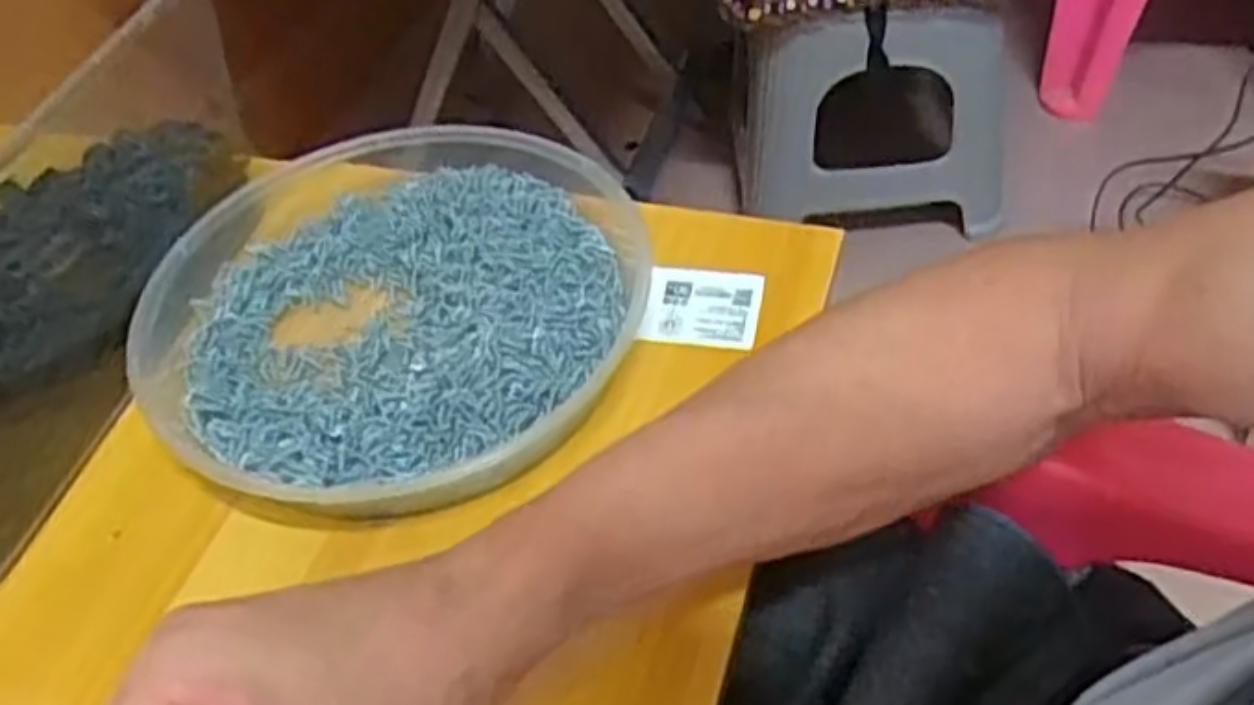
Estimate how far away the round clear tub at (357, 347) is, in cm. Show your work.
Edges: (130, 321), (642, 321)
Physical size ≈ 23.7 cm
Size in pixels = 642 − 130 = 512 px
Focal length ≈ 1060 px
Distance = focal length × physical size / size in pixels = 1060 × 23.7 / 512 = 49.1 cm
